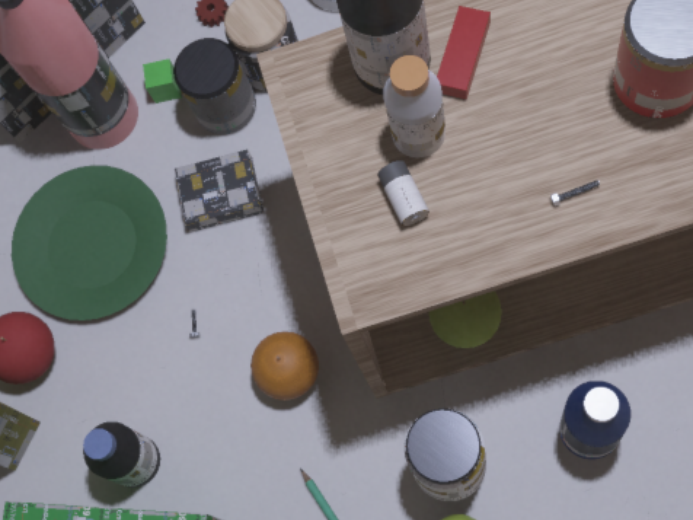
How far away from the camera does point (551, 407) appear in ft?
4.192

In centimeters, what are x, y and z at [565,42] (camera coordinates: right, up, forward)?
(19.2, 19.0, 106.7)

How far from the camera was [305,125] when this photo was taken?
1.074 m

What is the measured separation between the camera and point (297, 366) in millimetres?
1258

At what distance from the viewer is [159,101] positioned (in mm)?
1430

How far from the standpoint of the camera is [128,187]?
4.569 feet

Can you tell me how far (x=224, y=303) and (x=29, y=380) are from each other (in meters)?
0.231

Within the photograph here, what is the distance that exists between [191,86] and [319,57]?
0.264m

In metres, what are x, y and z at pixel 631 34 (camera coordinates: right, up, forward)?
(0.220, 0.175, 0.945)

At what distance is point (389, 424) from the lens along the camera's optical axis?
4.239ft

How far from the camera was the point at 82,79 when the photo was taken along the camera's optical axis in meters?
1.269

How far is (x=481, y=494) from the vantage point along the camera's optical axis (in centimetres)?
126.1

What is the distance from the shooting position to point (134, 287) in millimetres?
1356

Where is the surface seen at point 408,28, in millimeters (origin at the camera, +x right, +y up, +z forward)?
(49, 185, 967)

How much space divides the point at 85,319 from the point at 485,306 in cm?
44.9
